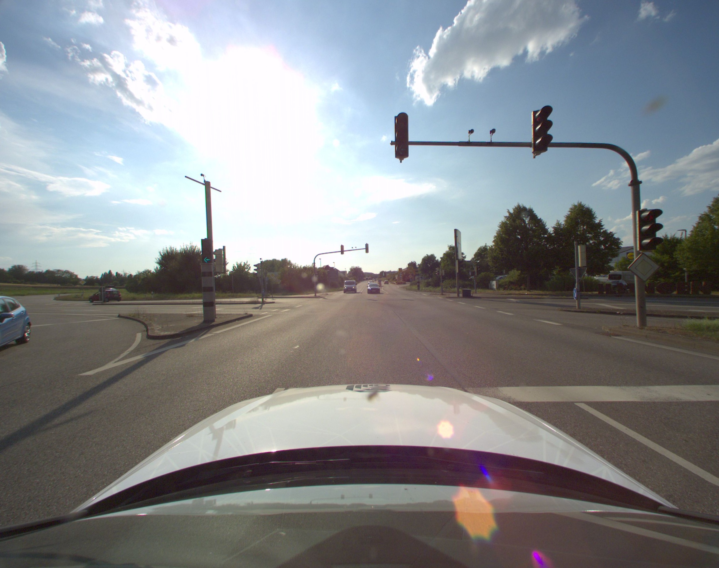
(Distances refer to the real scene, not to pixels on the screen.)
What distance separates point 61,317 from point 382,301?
20.4 meters

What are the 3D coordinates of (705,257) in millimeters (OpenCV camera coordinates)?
(28247, -2068, 22276)

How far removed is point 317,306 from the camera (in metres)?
19.4

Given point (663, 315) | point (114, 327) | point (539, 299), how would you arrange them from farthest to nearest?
1. point (539, 299)
2. point (663, 315)
3. point (114, 327)

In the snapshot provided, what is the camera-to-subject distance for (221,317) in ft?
40.7

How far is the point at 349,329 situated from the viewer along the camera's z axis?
902cm

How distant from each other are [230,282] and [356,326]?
4235 cm

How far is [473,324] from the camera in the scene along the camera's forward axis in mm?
9860

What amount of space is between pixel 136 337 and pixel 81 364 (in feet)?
10.3

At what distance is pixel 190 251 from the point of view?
49.3 m

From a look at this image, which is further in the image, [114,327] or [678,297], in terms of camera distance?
[678,297]

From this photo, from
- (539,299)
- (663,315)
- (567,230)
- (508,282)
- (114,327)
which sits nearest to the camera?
(114,327)

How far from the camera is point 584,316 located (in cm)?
1151

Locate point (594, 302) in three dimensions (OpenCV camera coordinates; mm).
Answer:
(15626, 1384, 18294)

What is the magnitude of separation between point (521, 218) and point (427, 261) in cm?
4293

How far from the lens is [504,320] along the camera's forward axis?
10650 millimetres

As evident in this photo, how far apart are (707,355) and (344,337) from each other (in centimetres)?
773

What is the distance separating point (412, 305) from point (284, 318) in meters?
9.13

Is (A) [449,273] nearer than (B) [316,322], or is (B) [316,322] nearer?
(B) [316,322]

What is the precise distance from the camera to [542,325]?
362 inches

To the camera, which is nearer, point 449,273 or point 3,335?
point 3,335

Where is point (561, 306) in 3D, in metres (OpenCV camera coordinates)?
(12.15, 1.45, 16.61)

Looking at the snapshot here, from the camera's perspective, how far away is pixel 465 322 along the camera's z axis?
10.1 m
